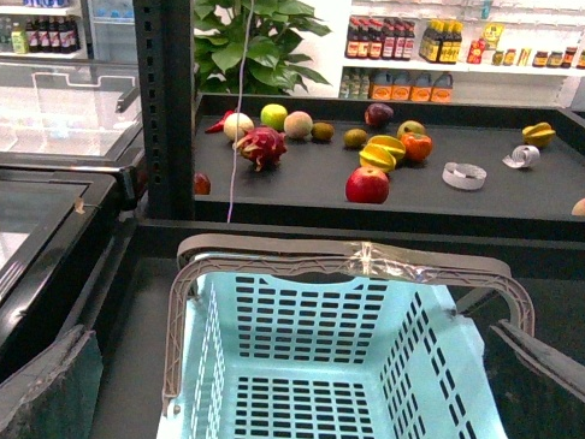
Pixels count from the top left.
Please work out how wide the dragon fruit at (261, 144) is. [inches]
4.2
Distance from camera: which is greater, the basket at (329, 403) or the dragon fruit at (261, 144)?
dragon fruit
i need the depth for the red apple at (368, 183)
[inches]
42.5
